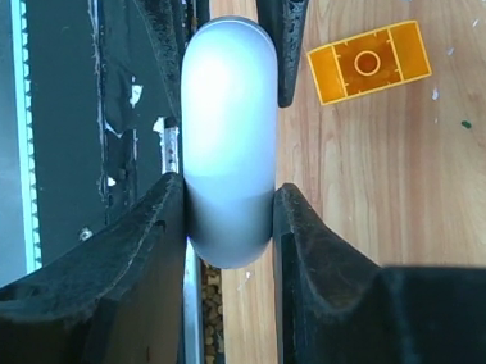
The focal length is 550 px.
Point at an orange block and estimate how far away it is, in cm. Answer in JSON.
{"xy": [372, 62], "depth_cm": 29.8}
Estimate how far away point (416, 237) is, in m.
0.334
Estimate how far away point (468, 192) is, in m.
0.325
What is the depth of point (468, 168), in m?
0.324
